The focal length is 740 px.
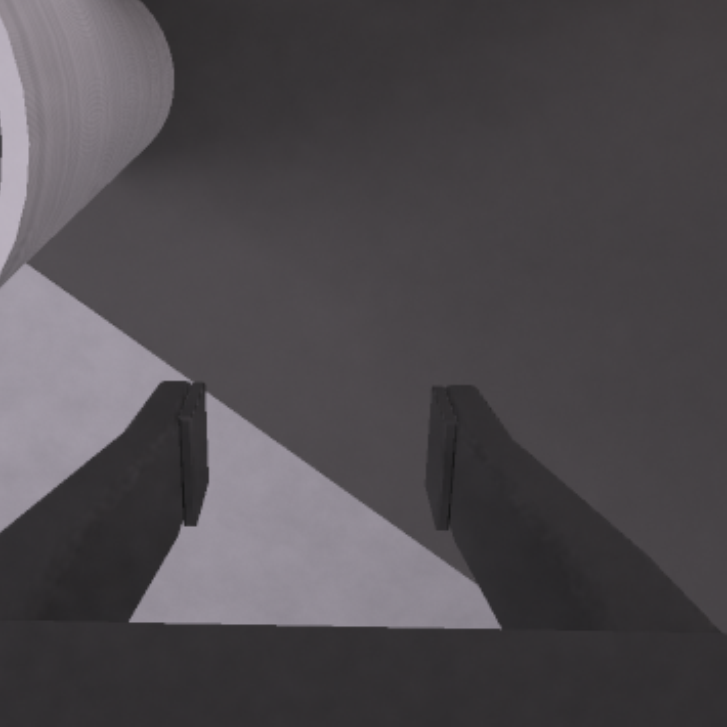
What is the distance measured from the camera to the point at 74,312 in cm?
87.1

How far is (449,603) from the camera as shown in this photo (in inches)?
41.10

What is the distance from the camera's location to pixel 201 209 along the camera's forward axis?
187mm

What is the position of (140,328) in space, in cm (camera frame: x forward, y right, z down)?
(20.1, -6.2, -1.0)

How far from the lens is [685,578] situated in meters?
0.23

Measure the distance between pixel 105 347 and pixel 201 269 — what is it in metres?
0.75

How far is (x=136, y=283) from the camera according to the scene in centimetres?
19.5

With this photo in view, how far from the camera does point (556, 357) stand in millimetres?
204

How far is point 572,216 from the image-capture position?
0.19m

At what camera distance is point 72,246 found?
19.1cm

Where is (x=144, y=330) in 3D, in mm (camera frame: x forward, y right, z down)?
(201, -61, -9)

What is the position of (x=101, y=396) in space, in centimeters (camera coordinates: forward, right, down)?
(91.7, -33.1, 4.1)

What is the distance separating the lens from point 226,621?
3.478ft
